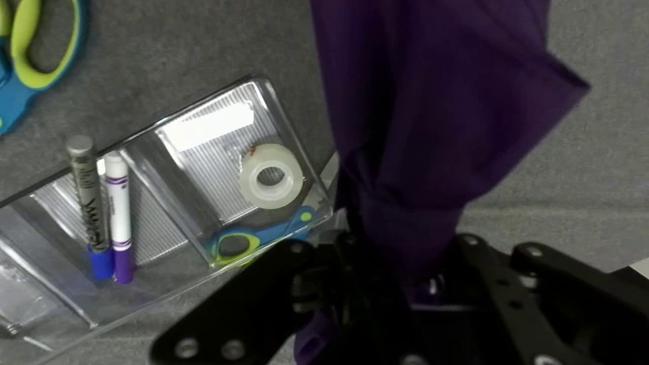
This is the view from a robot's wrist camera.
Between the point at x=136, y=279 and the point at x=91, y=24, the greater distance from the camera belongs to the point at x=136, y=279.
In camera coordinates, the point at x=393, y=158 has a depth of 13cm.
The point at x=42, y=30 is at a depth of 25cm.
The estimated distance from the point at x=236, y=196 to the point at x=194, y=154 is 5cm.
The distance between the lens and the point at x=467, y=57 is 11cm.
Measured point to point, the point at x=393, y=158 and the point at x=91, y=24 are 25cm apart.
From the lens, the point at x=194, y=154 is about 31cm away.
